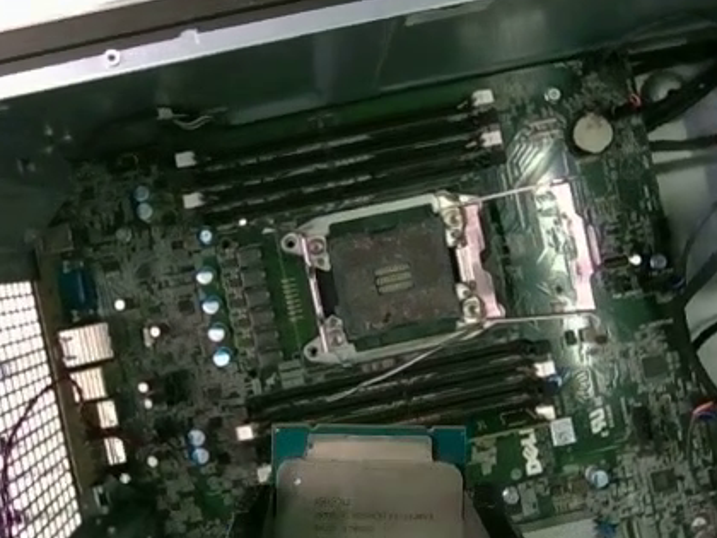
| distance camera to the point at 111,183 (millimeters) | 337 |
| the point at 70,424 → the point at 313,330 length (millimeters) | 122 |
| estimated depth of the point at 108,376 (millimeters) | 318 |
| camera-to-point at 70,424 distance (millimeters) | 307 |
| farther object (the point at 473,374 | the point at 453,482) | point at 473,374 |
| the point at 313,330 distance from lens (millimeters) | 344 |
